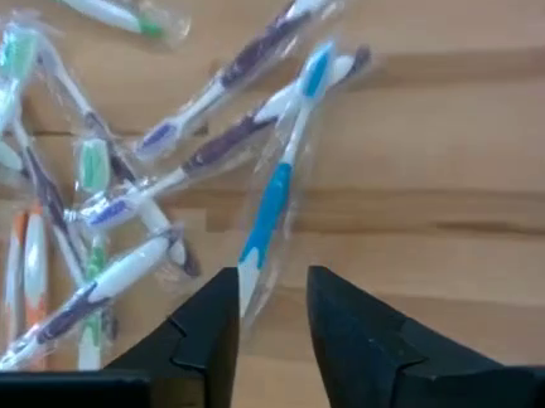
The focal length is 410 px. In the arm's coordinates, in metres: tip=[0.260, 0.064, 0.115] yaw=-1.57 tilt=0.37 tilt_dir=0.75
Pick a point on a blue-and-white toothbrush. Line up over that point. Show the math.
Blue-and-white toothbrush: pixel (313, 81)
Where the gripper would land: (319, 231)
Gap right in the image ~ -0.004 m
Gap up in the image ~ 0.080 m
Image right, in the arm's axes = (cos(yaw), sin(yaw)) = (cos(-1.57), sin(-1.57)) = (0.001, -1.000)
Image up, in the arm's axes = (-sin(yaw), cos(yaw)) = (1.000, 0.001)
Move = gap right * image right + gap up * image up = -0.004 * (0.001, -1.000) + 0.080 * (1.000, 0.001) = (0.080, 0.004) m
Goal = tip + move = (0.260, 0.064) + (0.080, 0.004) = (0.340, 0.068) m
Length of the move = sqrt(0.080**2 + 0.004**2) = 0.080 m
Lined up before moving (within 0.02 m)? 0.080 >= 0.02, so no
